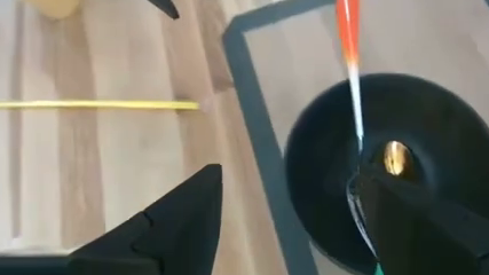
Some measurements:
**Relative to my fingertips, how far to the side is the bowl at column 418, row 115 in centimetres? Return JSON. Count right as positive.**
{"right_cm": 11.4}

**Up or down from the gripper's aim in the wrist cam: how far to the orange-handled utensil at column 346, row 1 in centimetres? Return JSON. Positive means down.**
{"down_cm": -3.9}

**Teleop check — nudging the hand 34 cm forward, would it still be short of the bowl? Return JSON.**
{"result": false}

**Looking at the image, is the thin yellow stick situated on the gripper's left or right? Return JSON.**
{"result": "left"}

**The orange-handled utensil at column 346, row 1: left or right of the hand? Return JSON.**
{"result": "right"}

